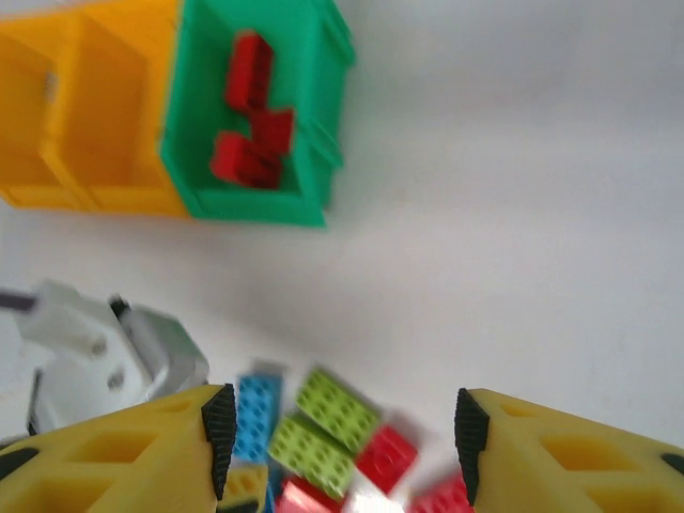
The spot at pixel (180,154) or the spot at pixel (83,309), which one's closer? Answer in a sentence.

Of the spot at pixel (83,309) and the spot at pixel (180,154), the lower depth value goes to the spot at pixel (83,309).

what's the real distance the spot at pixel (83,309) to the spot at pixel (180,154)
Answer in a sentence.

Measured in 3D, the distance from the spot at pixel (83,309) to the spot at pixel (180,154) is 172 mm.

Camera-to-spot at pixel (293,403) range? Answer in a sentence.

The depth of the spot at pixel (293,403) is 335 mm.

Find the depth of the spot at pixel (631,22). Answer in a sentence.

In this image, the depth of the spot at pixel (631,22) is roughly 281 mm.

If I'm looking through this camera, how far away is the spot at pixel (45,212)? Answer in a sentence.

The depth of the spot at pixel (45,212) is 468 mm.

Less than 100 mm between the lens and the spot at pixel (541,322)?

No.

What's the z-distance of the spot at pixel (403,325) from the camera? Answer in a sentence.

From the lens, the spot at pixel (403,325) is about 311 mm away.

